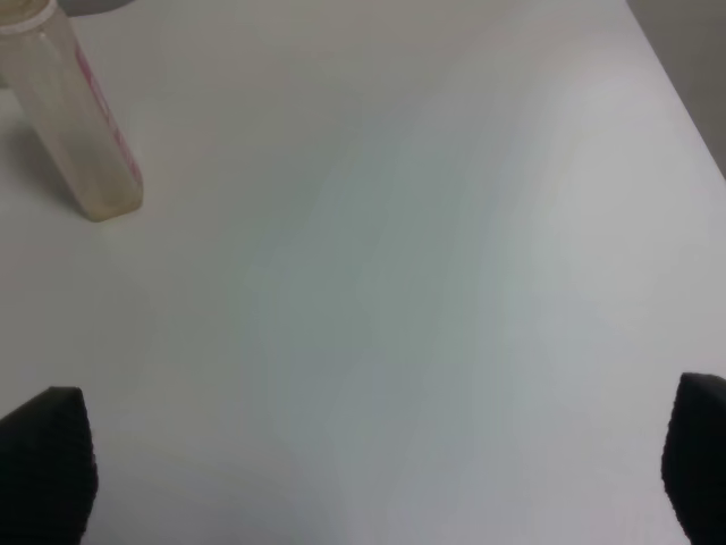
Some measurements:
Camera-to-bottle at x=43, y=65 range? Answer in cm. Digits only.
34.7
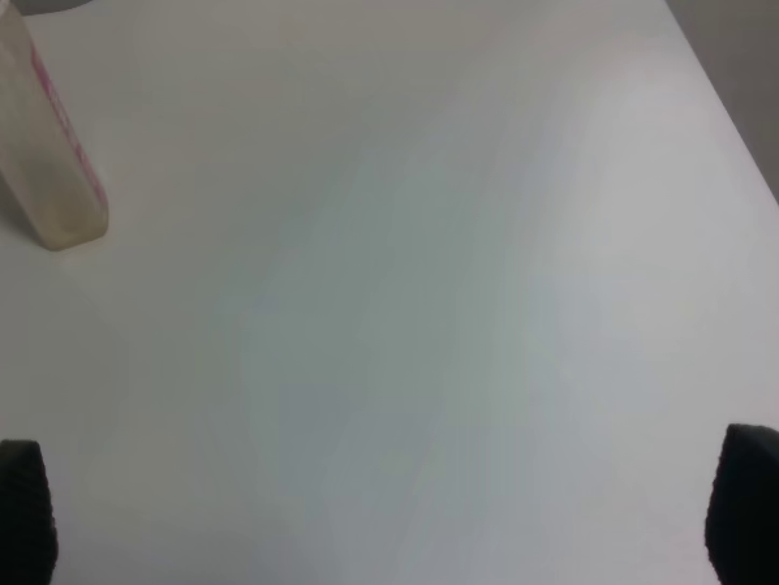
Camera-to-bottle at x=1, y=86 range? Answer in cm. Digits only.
35.4
